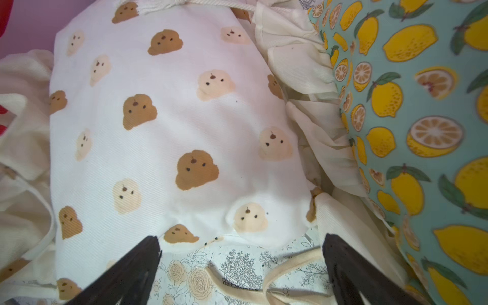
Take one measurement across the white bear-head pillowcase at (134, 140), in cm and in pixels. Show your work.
Physical span ≈ 29.1 cm
Opposite edges: (50, 146), (291, 129)
Span in pixels = √((291 − 50)² + (146 − 129)²) = 242 px
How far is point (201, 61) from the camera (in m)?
0.182
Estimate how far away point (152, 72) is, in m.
0.182
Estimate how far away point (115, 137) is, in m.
0.179
